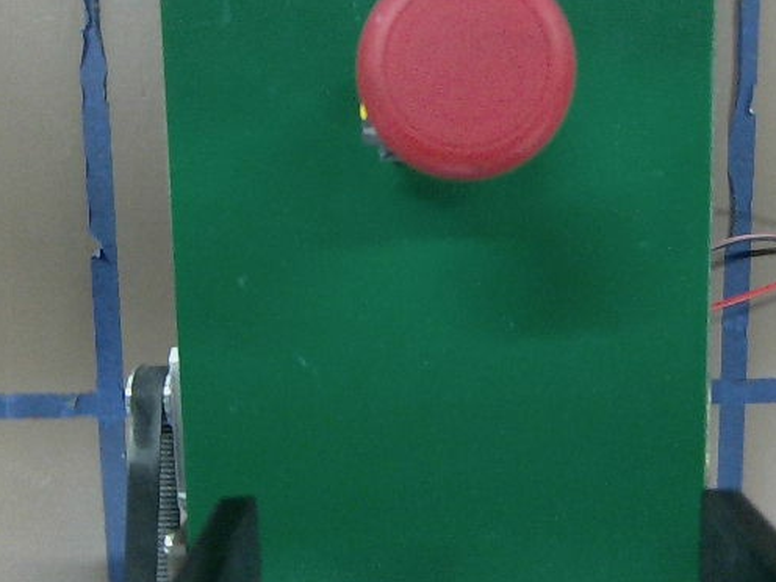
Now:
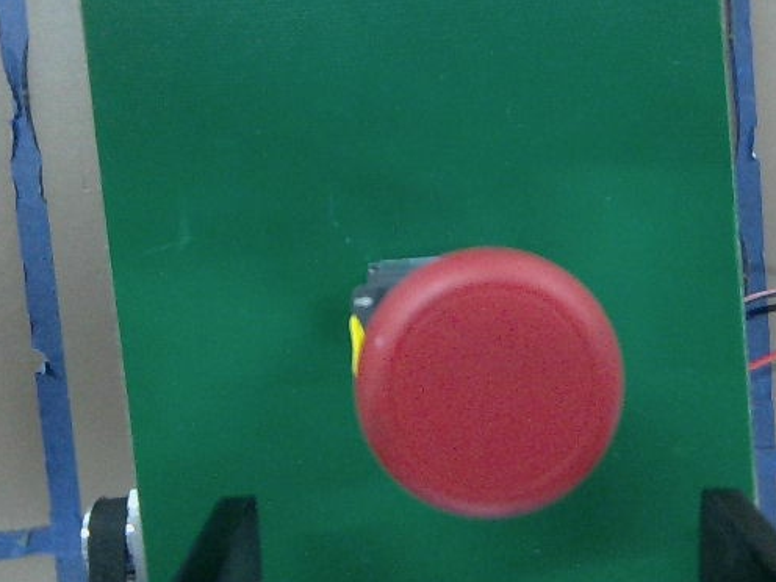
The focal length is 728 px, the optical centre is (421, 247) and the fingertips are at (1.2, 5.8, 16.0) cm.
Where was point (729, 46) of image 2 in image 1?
[737, 4]
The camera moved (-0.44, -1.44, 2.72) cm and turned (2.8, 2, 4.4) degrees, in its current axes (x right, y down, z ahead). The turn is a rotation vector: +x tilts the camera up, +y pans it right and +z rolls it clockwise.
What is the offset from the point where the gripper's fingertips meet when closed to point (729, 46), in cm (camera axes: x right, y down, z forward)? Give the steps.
Same point in image 1: (737, 4)
Lens distortion: small
Corrected for the turn = (737, 4) rotated by (-2.8, -2, -4.4) degrees = (685, 24)
Shift in x = 685 - 729 = -44 px
Pixels from centre = 685 - 421 = 264 px
Depth = (focal length × move right - pixels from centre × move ahead) / shift = (728 × (-0.44) - 264 × 2.72) / (-44) = (-320.32 - 718.08) / (-44) = -1038.4 / (-44) = 23.6 cm
Right of the camera = (x - centre x) × depth / focal length = (729 - 421) × 23.6 / 728 = 10.0 cm
Down from the camera = (y - centre y) × depth / focal length = (46 - 247) × 23.6 / 728 = -6.5 cm
Offset = (right, down, depth) - fingertips = (10.0, -6.5, 23.6) - (1.2, 5.8, 16.0) = (8.8, -12.3, 7.6) cm
Would the fingertips close on that exact spot? no
